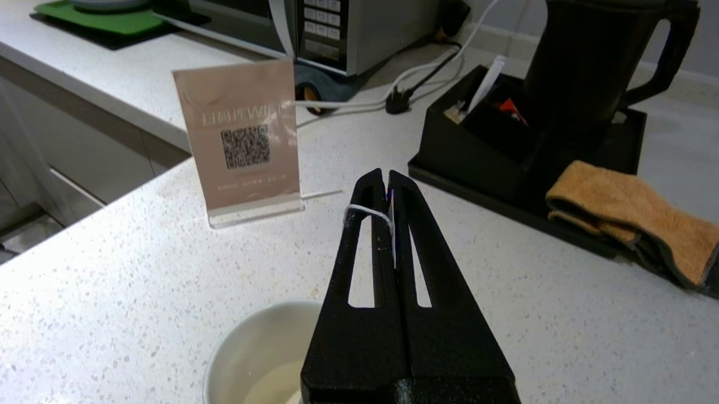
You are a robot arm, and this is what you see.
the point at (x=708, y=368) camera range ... 323 mm
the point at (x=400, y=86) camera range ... 659 mm
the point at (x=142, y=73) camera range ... 669 mm
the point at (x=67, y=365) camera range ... 289 mm
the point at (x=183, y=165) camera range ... 481 mm
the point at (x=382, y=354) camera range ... 72 mm
